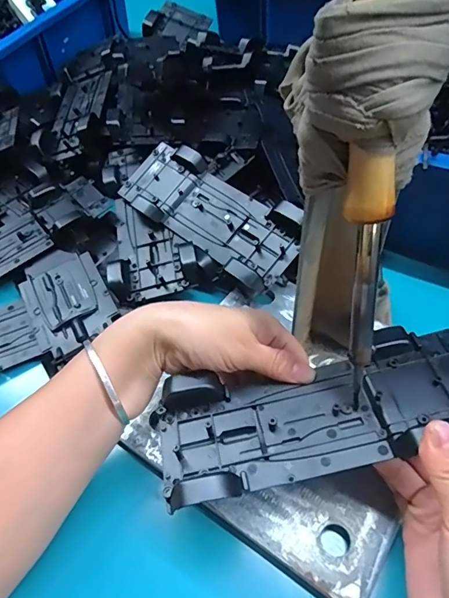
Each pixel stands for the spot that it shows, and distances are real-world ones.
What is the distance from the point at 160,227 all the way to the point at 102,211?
0.206ft

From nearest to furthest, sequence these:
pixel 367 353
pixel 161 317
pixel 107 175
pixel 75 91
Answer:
pixel 367 353 → pixel 161 317 → pixel 107 175 → pixel 75 91

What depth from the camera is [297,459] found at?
0.254 m

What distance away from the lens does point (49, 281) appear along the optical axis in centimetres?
40.2

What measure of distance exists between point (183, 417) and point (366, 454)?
111 mm

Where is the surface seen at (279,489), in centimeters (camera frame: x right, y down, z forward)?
(3.5, 12.3, 28.9)

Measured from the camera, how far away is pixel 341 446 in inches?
10.05

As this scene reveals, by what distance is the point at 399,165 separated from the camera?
0.712 ft

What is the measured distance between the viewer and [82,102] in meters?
0.527

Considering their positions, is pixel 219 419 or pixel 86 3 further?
pixel 86 3

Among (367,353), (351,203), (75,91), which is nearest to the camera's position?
(351,203)

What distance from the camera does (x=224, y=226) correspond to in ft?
1.343

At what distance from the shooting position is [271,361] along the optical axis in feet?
0.914

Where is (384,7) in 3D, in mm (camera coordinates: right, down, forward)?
(59, -107, 164)

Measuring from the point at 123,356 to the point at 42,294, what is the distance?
0.553 feet

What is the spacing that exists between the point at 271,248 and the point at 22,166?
303 mm

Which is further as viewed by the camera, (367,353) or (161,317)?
(161,317)

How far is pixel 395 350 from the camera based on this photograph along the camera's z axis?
28.1cm

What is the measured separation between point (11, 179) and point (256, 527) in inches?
17.09

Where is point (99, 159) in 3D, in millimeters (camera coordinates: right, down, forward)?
(-136, -153, 490)

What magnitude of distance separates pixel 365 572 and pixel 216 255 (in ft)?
0.861

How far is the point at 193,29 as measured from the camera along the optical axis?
1.923ft

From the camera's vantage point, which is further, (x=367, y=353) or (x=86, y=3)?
(x=86, y=3)
